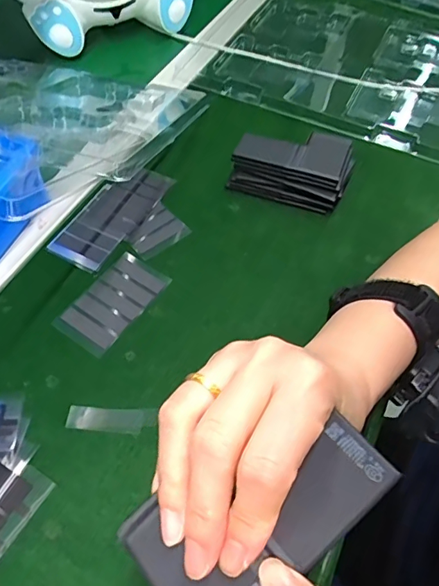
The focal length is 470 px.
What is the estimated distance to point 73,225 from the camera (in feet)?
1.361

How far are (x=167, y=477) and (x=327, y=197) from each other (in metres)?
0.309

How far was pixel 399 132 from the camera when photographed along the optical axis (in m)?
0.507

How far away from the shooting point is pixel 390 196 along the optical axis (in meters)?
0.452

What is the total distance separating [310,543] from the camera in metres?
0.171

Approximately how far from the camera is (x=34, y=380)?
1.091 ft

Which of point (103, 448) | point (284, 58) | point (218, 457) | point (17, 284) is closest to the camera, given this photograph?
point (218, 457)

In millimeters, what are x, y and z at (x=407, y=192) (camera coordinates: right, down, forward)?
(184, -99, 459)

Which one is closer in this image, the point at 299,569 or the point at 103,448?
the point at 299,569

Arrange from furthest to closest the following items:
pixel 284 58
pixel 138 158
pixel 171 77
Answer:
pixel 284 58 → pixel 171 77 → pixel 138 158

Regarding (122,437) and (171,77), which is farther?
(171,77)

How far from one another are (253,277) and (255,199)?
0.090m

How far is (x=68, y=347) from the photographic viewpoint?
34.8 centimetres

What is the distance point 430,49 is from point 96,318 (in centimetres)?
66.6

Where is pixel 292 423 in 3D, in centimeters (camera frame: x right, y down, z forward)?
(2.6, 4.6, 16.6)

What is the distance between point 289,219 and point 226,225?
0.059m

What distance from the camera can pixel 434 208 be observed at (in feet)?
1.448

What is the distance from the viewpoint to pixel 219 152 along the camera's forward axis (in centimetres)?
48.4

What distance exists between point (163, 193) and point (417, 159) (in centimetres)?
27.0

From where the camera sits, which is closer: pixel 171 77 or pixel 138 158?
pixel 138 158

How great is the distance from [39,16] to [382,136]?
409 millimetres

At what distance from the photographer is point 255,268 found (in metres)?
0.397

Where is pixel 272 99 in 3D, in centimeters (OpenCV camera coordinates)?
(5.9, -21.6, 52.4)
